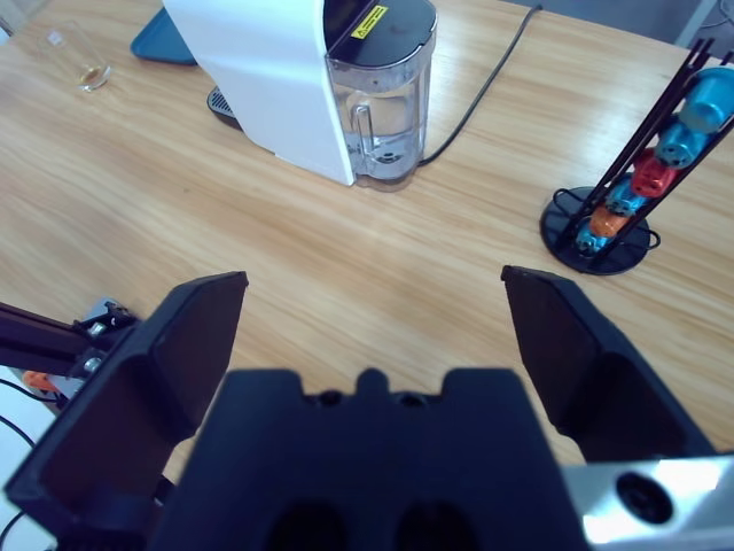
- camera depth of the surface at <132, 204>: 46.9 cm
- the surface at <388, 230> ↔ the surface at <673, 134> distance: 26.6 cm
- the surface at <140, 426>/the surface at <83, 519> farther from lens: the surface at <140, 426>
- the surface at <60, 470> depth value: 5.3 cm
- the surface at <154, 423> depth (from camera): 7.7 cm
